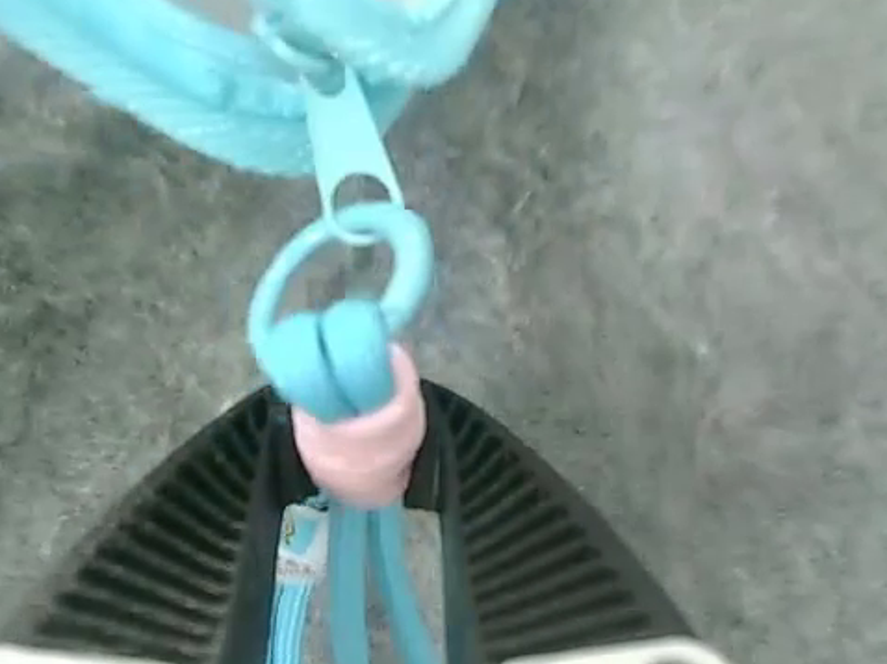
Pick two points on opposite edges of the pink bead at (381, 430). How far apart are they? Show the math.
Physical span ~ 1.8 cm
Edges: (312, 475), (422, 405)
Span in pixels = sqrt((422 - 312)**2 + (475 - 405)**2) = 130 px
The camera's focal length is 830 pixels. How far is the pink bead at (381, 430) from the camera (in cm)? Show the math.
Depth = focal length * physical span / span in pixels = 830 * 1.8 / 130 = 11.5 cm
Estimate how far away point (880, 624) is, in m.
0.220
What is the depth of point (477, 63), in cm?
22.9
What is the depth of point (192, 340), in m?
0.207
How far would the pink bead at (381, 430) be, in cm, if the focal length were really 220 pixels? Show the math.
Depth = focal length * physical span / span in pixels = 220 * 1.8 / 130 = 3.0 cm
